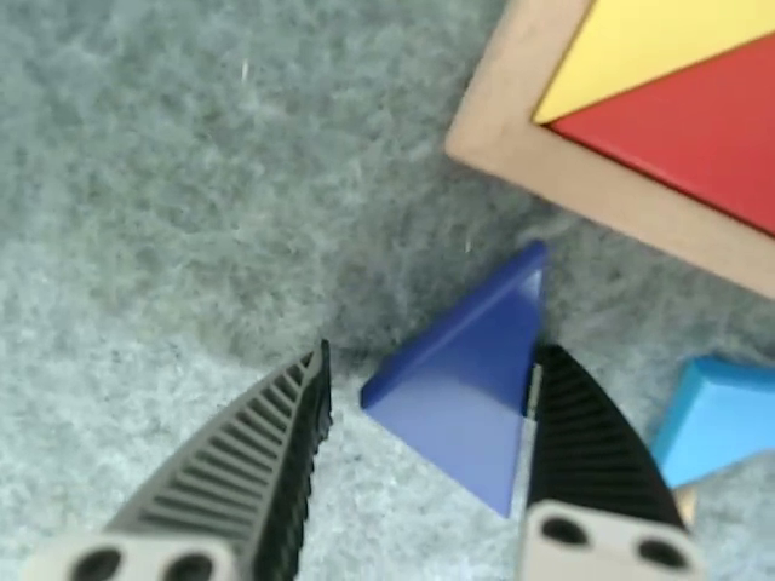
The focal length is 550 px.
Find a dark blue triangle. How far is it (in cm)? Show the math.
Location: (468, 387)
Opposite edges: (390, 359), (528, 380)
Apparent span = sqrt((528 - 390)^2 + (380 - 359)^2) = 140 px
Real span: about 2.9 cm
Depth = focal length * real span / apparent span = 550 * 2.9 / 140 = 11.4 cm
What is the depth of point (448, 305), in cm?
11.2
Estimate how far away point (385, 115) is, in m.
0.10
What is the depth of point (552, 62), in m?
0.08
